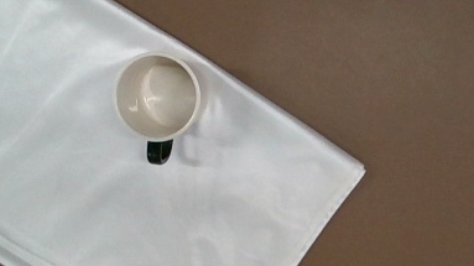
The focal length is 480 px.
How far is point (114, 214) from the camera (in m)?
0.60
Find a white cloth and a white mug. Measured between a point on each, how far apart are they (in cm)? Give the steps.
White cloth: at (3, 140), depth ~ 59.9 cm
White mug: at (156, 94), depth ~ 59.2 cm
Offset across the image ~ 20.4 cm
Depth offset = 59.9 - 59.2 = 0.7 cm
Distance = sqrt(offset across the image**2 + depth offset**2) = sqrt(20.4**2 + 0.7**2) = 20.4 cm
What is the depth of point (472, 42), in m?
0.58
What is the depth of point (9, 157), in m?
0.60
